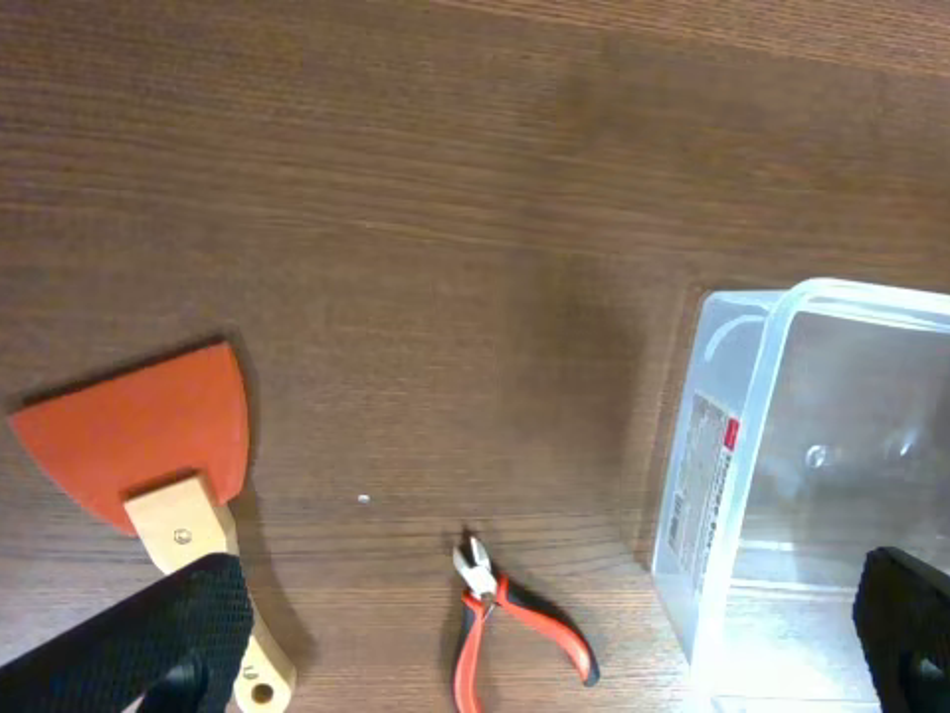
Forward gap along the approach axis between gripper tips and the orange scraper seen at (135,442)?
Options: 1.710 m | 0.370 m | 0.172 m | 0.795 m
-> 0.172 m
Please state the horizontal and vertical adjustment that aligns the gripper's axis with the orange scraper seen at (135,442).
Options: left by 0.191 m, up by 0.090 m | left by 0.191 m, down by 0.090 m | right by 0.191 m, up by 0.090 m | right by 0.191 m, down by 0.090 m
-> left by 0.191 m, down by 0.090 m
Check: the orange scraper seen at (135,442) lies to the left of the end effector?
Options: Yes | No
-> Yes
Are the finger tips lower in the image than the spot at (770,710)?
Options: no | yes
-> no
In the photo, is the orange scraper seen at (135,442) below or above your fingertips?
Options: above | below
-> above
